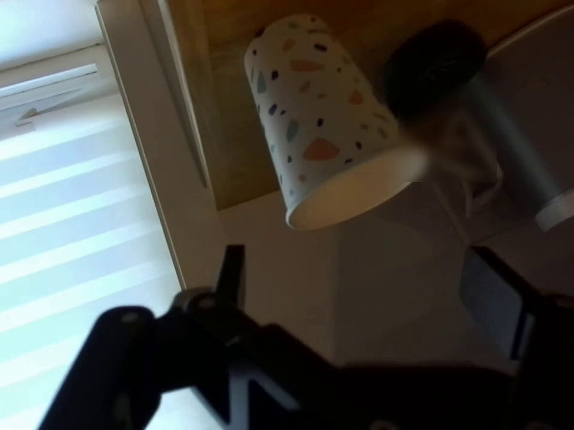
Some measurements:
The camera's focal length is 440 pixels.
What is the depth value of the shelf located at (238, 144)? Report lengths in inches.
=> 14.9
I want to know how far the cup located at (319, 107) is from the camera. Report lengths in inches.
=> 9.4
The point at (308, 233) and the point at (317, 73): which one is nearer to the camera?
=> point at (317, 73)
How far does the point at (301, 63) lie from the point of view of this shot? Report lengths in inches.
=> 9.8
